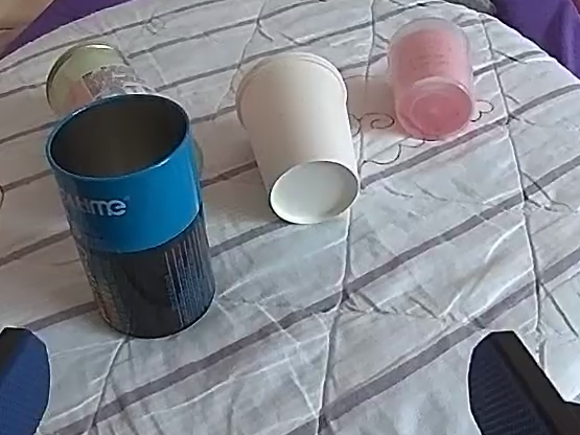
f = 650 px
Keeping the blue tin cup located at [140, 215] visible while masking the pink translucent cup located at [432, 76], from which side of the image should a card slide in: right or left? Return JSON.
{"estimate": "right"}
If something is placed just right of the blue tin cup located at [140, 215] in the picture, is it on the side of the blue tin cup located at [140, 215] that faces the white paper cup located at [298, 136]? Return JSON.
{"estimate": "yes"}
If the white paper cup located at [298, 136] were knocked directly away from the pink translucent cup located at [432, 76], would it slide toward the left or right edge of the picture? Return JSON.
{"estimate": "left"}
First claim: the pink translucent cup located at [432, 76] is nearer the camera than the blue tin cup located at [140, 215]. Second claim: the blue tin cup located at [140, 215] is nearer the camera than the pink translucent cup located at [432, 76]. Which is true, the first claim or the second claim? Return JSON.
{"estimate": "the second claim"}
